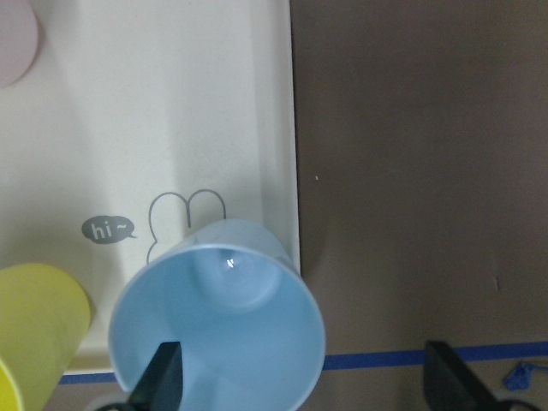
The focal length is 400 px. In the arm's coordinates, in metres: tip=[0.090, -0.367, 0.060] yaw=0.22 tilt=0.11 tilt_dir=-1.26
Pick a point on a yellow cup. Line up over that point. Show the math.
Yellow cup: at (44, 306)
Where the gripper would land: (306, 349)
Error right in the image ~ -0.121 m
Error up in the image ~ 0.007 m
Image right, in the arm's axes = (cos(yaw), sin(yaw)) = (cos(0.22), sin(0.22)) = (0.976, 0.218)
Image up, in the arm's axes = (-sin(yaw), cos(yaw)) = (-0.218, 0.976)
Move = error right * image right + error up * image up = -0.121 * (0.976, 0.218) + 0.007 * (-0.218, 0.976) = (-0.120, -0.020) m
Goal = tip + move = (0.090, -0.367) + (-0.120, -0.020) = (-0.030, -0.387) m
Length of the move = sqrt((-0.120)**2 + (-0.020)**2) = 0.122 m
Lined up before moving (within 0.02 m)? 0.122 >= 0.02, so no
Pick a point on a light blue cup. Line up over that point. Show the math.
Light blue cup: at (227, 294)
Where the gripper would land: (306, 349)
Error right in the image ~ -0.039 m
Error up in the image ~ -0.001 m
Image right, in the arm's axes = (cos(yaw), sin(yaw)) = (cos(0.22), sin(0.22)) = (0.976, 0.218)
Image up, in the arm's axes = (-sin(yaw), cos(yaw)) = (-0.218, 0.976)
Move = error right * image right + error up * image up = -0.039 * (0.976, 0.218) + (-0.001) * (-0.218, 0.976) = (-0.038, -0.009) m
Goal = tip + move = (0.090, -0.367) + (-0.038, -0.009) = (0.052, -0.376) m
Length of the move = sqrt((-0.038)**2 + (-0.009)**2) = 0.039 m
Lined up before moving (within 0.02 m)? 0.039 >= 0.02, so no
